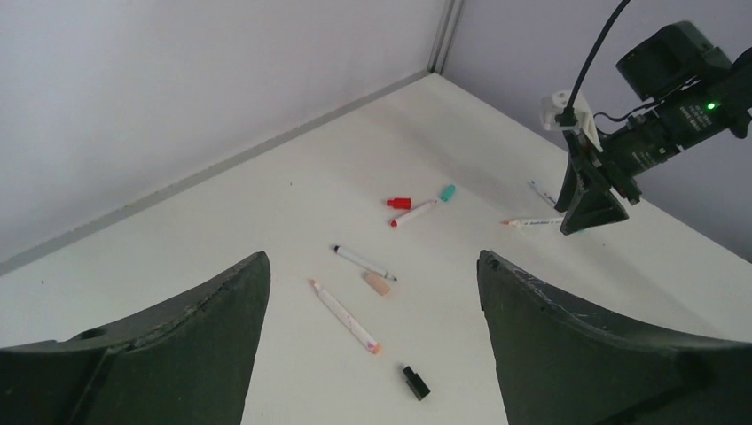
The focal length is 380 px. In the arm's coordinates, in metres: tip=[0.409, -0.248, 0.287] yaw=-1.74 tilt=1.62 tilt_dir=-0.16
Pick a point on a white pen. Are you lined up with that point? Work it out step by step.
White pen: at (340, 250)
Where the gripper would land if lowered straight down: below the image
Error right in the image ≈ -0.005 m
Error up in the image ≈ 0.198 m
Image right, in the arm's axes = (cos(yaw), sin(yaw)) = (cos(-1.74), sin(-1.74)) = (-0.168, -0.986)
Image up, in the arm's axes = (-sin(yaw), cos(yaw)) = (0.986, -0.168)
Move = error right · image right + error up · image up = -0.005 · (-0.168, -0.986) + 0.198 · (0.986, -0.168) = (0.196, -0.028) m
New position = tip + move = (0.409, -0.248) + (0.196, -0.028) = (0.605, -0.276) m
Distance to move = √(0.196² + (-0.028)²) = 0.198 m
Lined up (within 0.02 m)? 0.198 ≥ 0.02, so no
